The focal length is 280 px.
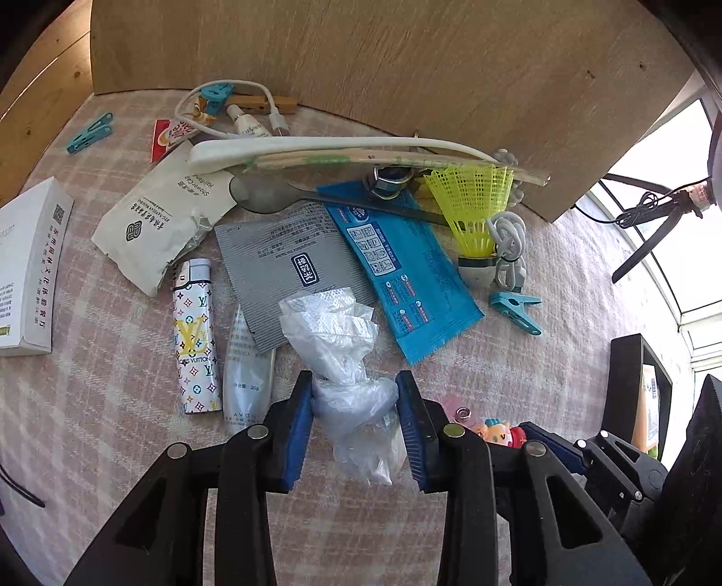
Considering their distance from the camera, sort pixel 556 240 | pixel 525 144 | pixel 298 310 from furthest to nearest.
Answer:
pixel 556 240, pixel 525 144, pixel 298 310

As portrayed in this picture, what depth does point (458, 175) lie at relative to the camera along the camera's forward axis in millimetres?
143

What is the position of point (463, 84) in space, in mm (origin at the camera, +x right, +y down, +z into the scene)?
(78, -162, 143)

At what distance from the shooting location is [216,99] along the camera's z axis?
0.139 m

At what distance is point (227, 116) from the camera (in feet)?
0.522

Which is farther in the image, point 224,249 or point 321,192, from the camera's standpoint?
point 321,192

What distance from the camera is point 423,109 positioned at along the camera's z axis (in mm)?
171

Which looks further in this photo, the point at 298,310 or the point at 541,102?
the point at 541,102

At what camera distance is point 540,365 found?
0.617 ft

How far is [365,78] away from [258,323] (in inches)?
7.43

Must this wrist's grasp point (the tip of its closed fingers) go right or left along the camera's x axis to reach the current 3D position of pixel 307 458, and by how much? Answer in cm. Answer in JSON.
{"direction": "left", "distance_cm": 2.6}

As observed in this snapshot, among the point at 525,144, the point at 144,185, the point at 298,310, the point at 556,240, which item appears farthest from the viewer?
the point at 556,240

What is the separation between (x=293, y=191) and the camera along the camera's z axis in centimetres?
15.5

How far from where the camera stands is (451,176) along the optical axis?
5.68 inches

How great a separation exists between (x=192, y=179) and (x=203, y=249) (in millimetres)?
52

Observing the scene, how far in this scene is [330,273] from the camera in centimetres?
14.9

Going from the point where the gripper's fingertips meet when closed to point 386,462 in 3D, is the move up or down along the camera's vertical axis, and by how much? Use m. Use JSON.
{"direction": "down", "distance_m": 0.034}

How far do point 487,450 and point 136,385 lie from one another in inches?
6.57

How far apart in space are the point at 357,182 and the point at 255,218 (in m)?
0.072

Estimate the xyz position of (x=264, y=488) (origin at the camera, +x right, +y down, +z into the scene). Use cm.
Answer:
(-2.5, 5.0, 6.1)

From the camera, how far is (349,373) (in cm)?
10.5

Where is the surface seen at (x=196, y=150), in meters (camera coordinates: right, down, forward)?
(-0.099, -0.095, 0.130)

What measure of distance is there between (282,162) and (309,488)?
188mm

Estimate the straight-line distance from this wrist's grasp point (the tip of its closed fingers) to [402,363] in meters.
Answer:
0.038

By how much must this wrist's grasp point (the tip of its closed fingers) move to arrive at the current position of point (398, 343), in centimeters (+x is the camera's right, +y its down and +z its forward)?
(2.3, -1.4, 2.0)

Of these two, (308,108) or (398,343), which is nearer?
(398,343)

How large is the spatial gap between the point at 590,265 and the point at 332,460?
35.0 cm
